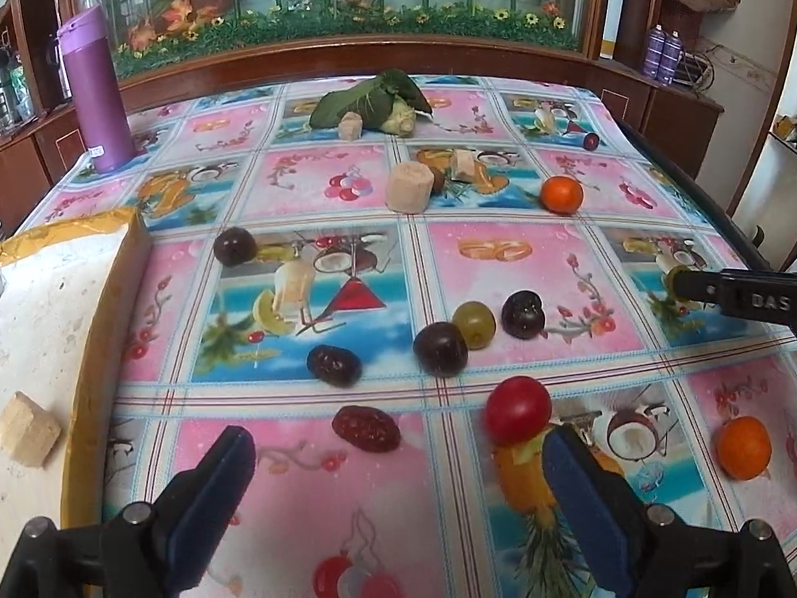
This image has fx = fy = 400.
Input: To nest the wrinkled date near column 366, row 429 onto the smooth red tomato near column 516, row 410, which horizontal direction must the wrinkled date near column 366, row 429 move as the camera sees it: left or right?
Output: right
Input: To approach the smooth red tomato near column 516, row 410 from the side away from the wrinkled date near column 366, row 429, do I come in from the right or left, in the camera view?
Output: right
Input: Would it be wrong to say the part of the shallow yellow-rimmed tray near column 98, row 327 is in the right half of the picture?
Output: yes
